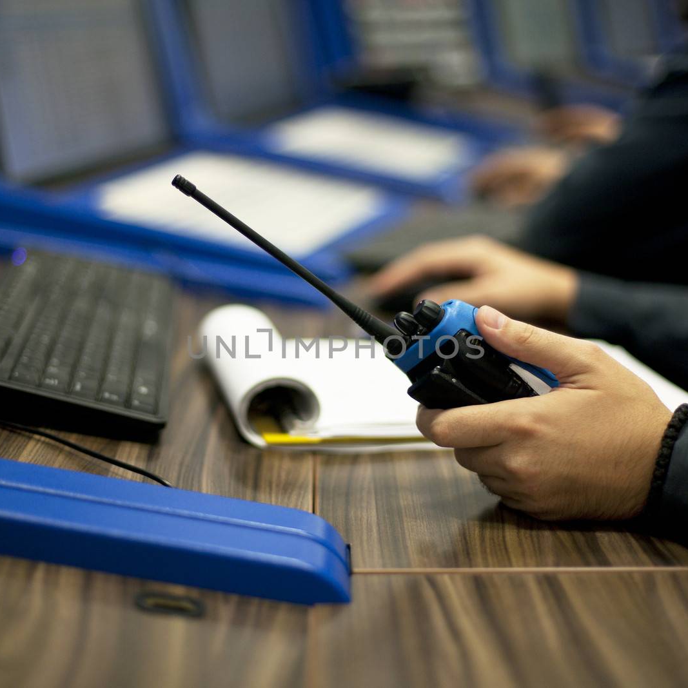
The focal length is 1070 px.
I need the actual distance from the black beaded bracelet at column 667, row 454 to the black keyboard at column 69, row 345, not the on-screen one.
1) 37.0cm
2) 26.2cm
1

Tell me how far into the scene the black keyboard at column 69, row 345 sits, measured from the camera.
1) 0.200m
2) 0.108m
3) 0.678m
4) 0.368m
3

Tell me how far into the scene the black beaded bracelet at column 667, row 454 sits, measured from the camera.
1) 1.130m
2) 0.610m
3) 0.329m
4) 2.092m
2

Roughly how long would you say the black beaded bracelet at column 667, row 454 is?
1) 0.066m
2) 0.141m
1

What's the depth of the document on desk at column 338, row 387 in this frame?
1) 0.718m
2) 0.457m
1

